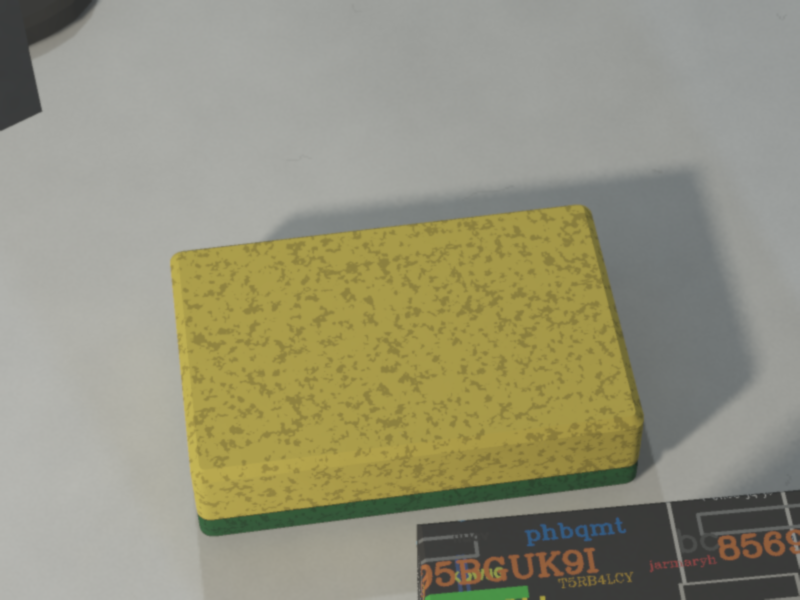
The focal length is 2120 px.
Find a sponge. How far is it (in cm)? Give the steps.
Location: (402, 370)
Endpoints: (183, 395), (624, 340)
Apparent span = √((624 − 183)² + (395 − 340)²) = 444 px
Physical span ≈ 9.5 cm
Depth = focal length × physical span ÷ apparent span = 2120 × 9.5 ÷ 444 = 45.4 cm
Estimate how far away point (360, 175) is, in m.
0.52
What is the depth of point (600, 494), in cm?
46.2
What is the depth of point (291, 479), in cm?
44.2
